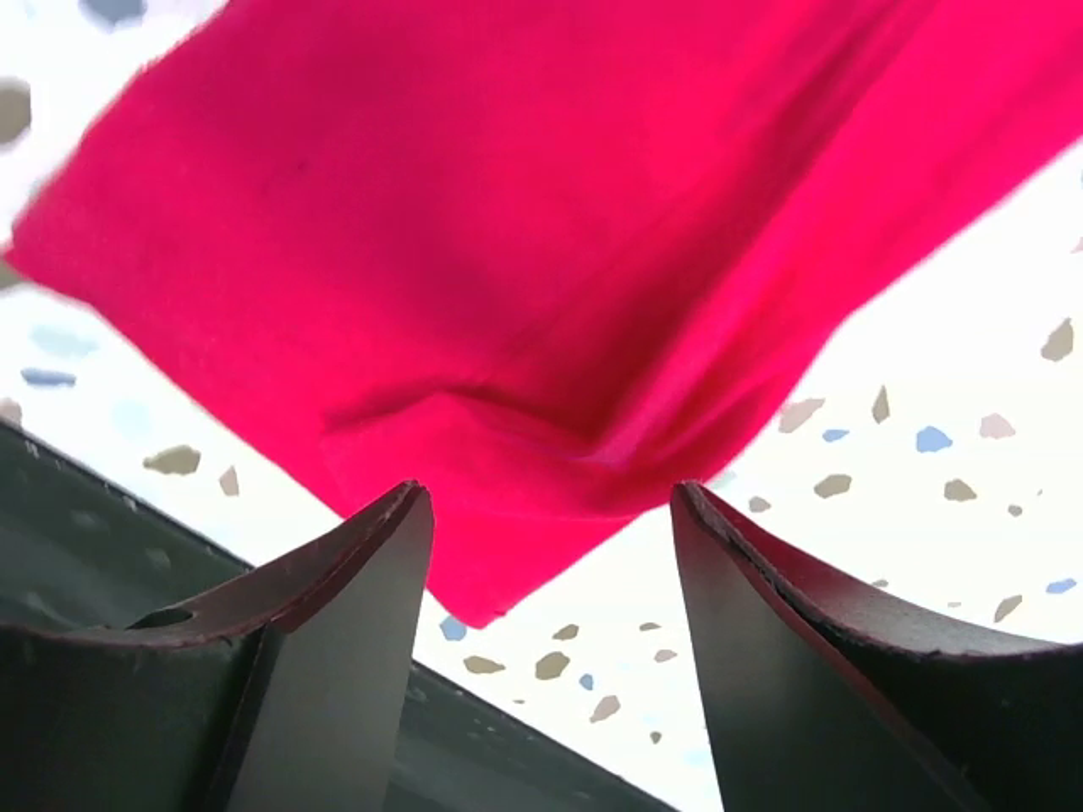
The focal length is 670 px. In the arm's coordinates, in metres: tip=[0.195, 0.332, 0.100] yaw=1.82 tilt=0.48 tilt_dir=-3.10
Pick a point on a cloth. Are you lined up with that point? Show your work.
Cloth: pixel (516, 254)
Going straight down, the gripper lands at: (525, 369)
Offset right in the image ≈ -0.002 m
Offset up in the image ≈ 0.040 m
Image right, in the arm's axes = (cos(yaw), sin(yaw)) = (cos(1.82), sin(1.82)) = (-0.247, 0.969)
Image up, in the arm's axes = (-sin(yaw), cos(yaw)) = (-0.969, -0.247)
Move = offset right · image right + offset up · image up = -0.002 · (-0.247, 0.969) + 0.040 · (-0.969, -0.247) = (-0.038, -0.012) m
Target = tip + move = (0.195, 0.332) + (-0.038, -0.012) = (0.157, 0.320) m
Length of the move = √((-0.038)² + (-0.012)²) = 0.040 m
Lined up (within 0.02 m)? 0.040 ≥ 0.02, so no
